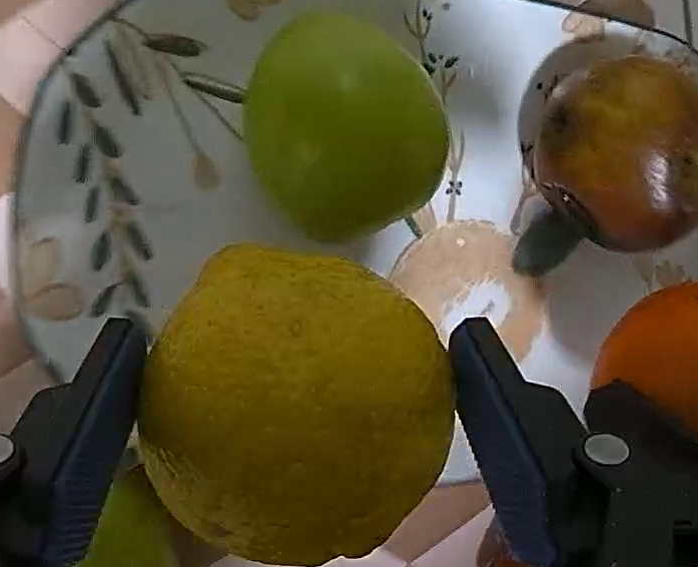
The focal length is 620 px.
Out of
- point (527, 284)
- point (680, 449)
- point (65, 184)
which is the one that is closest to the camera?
point (680, 449)

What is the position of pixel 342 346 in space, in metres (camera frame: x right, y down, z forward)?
(-0.001, 0.010, 0.097)

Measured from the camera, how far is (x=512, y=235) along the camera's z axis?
0.210m

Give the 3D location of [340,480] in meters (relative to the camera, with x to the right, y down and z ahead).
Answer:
(-0.001, 0.031, 0.093)

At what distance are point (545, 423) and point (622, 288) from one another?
163mm

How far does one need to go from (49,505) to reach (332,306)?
0.177 feet

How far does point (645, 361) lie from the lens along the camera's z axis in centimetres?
15.4

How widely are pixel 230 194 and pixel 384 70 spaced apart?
0.066 m

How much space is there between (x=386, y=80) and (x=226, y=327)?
74mm

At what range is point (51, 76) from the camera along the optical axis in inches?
5.68

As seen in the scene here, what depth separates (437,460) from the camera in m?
0.104

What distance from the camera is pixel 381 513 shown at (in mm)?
98

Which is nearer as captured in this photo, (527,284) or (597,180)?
(597,180)

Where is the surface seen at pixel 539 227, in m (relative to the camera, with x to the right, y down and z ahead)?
(0.068, -0.018, 0.212)

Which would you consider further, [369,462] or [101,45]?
[101,45]

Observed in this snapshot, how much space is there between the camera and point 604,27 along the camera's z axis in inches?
7.41

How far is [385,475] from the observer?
0.313ft

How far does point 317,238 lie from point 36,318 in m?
0.081

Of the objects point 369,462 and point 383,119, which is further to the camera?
point 383,119

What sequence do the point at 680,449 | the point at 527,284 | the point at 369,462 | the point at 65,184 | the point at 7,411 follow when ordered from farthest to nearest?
the point at 527,284 > the point at 7,411 > the point at 65,184 > the point at 680,449 > the point at 369,462

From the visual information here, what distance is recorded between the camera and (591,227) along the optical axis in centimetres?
17.9

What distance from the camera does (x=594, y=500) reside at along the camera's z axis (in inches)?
2.87

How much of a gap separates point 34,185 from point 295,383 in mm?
103
